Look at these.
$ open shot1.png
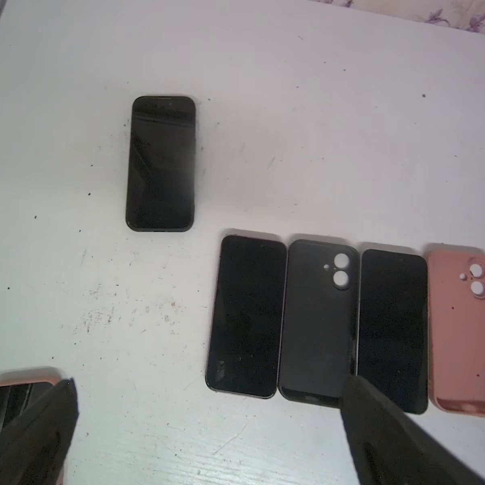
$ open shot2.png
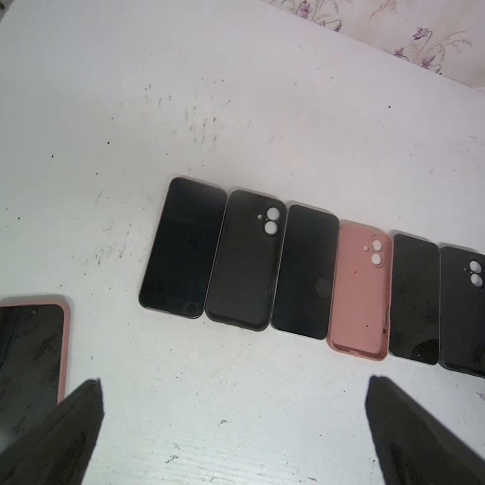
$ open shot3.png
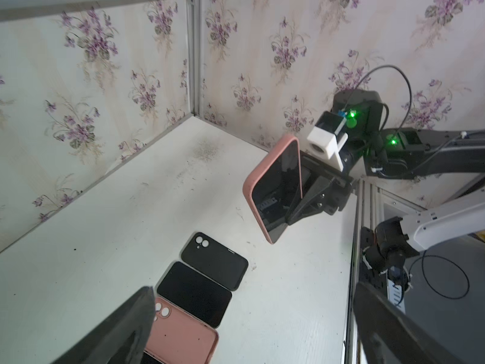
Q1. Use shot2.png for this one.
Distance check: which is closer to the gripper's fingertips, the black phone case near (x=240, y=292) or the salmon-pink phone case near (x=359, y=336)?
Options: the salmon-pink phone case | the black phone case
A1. the black phone case

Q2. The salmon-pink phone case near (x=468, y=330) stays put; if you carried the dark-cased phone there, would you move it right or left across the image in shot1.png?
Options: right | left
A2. right

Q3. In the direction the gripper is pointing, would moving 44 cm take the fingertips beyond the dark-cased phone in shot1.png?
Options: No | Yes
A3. Yes

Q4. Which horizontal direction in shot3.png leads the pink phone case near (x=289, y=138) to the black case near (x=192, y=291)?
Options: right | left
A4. left

